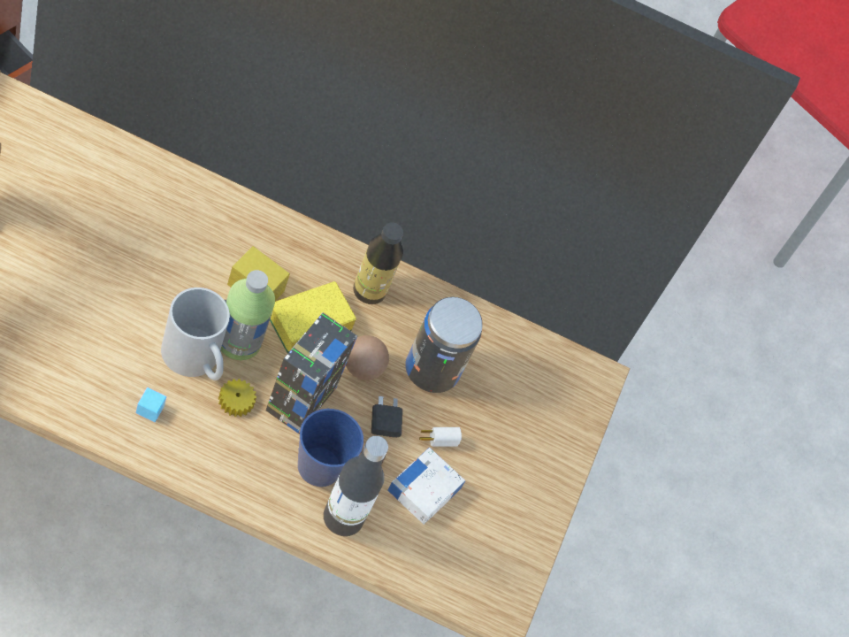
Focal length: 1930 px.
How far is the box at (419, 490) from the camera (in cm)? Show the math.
Physical span ≈ 8.9 cm
Opposite edges: (405, 506), (446, 464)
Span in pixels = √((446 − 405)² + (506 − 464)²) = 59 px
Distance from the camera = focal length × physical span / span in pixels = 1930 × 8.9 / 59 = 291.1 cm
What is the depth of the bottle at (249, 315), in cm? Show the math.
Physical span ≈ 6.1 cm
Opposite edges: (228, 309), (269, 321)
Span in pixels = √((269 − 228)² + (321 − 309)²) = 43 px
Distance from the camera = focal length × physical span / span in pixels = 1930 × 6.1 / 43 = 273.8 cm
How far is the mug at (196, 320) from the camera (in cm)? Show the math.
Physical span ≈ 13.3 cm
Opposite edges: (189, 376), (201, 288)
Span in pixels = √((201 − 189)² + (376 − 288)²) = 89 px
Distance from the camera = focal length × physical span / span in pixels = 1930 × 13.3 / 89 = 288.4 cm
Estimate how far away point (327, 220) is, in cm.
333.2
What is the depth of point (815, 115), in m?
3.923
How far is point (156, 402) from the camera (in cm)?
274.2
